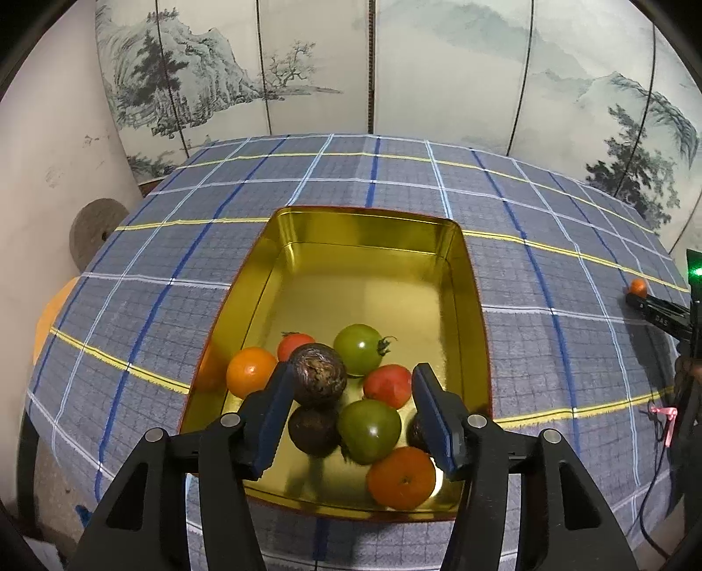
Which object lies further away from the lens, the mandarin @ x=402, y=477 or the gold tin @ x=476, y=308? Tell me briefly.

The gold tin.

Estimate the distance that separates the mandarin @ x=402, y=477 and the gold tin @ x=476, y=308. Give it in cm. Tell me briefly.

About 12.0 cm apart.

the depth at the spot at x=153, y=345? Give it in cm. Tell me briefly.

The camera is 20.3 cm from the spot at x=153, y=345.

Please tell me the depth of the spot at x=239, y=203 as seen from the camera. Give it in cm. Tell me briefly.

I'd estimate 34.3 cm.

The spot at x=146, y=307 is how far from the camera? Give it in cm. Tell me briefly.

That's 23.1 cm.

